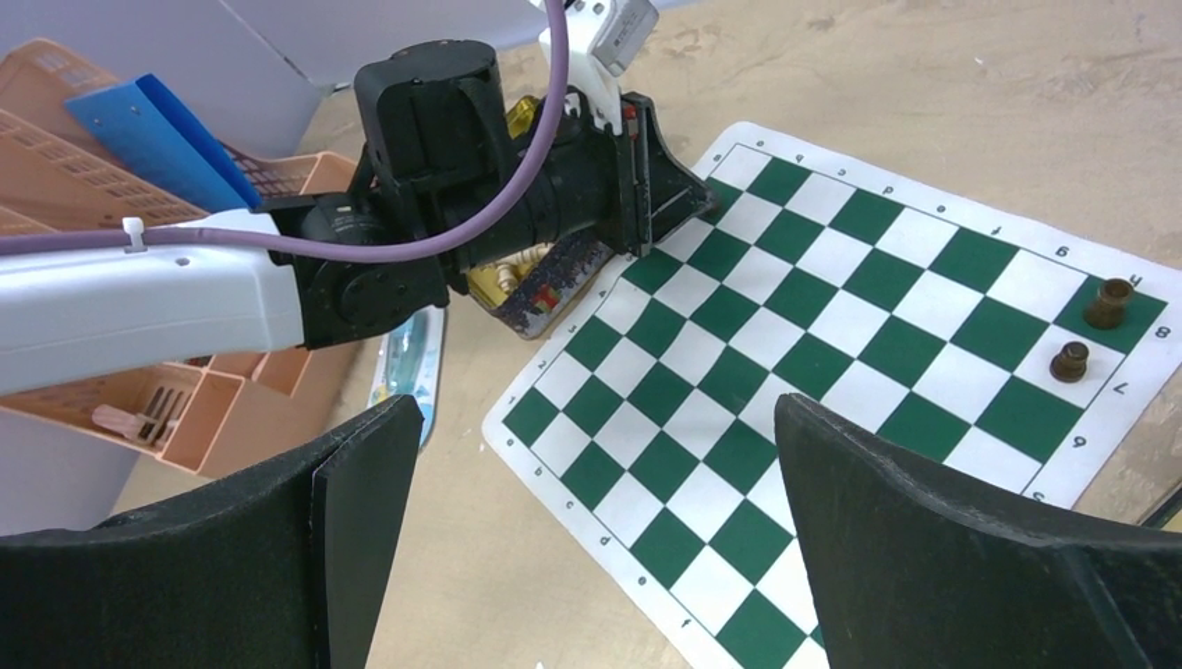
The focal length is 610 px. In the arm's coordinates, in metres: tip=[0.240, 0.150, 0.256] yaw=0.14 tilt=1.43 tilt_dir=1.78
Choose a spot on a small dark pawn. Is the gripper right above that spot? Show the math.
Small dark pawn: pixel (1069, 365)
Spot straight below the gripper: (791, 564)
Error right in the image ≈ 0.160 m
Error up in the image ≈ 0.086 m
Image right, in the arm's axes = (cos(yaw), sin(yaw)) = (cos(0.14), sin(0.14)) = (0.990, 0.140)
Image up, in the arm's axes = (-sin(yaw), cos(yaw)) = (-0.140, 0.990)
Move = error right × image right + error up × image up = 0.160 × (0.990, 0.140) + 0.086 × (-0.140, 0.990) = (0.146, 0.108) m
New position = tip + move = (0.240, 0.150) + (0.146, 0.108) = (0.386, 0.258) m
Length of the move = √(0.146² + 0.108²) = 0.182 m
Lined up (within 0.02 m)? 0.182 ≥ 0.02, so no
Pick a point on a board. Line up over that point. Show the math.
Board: pixel (859, 291)
Spot straight below the gripper: (791, 564)
Error right in the image ≈ 0.069 m
Error up in the image ≈ 0.165 m
Image right, in the arm's axes = (cos(yaw), sin(yaw)) = (cos(0.14), sin(0.14)) = (0.990, 0.140)
Image up, in the arm's axes = (-sin(yaw), cos(yaw)) = (-0.140, 0.990)
Move = error right × image right + error up × image up = 0.069 × (0.990, 0.140) + 0.165 × (-0.140, 0.990) = (0.045, 0.173) m
New position = tip + move = (0.240, 0.150) + (0.045, 0.173) = (0.285, 0.323) m
Length of the move = √(0.045² + 0.173²) = 0.179 m
Already lined up (within 0.02 m)? 0.179 ≥ 0.02, so no
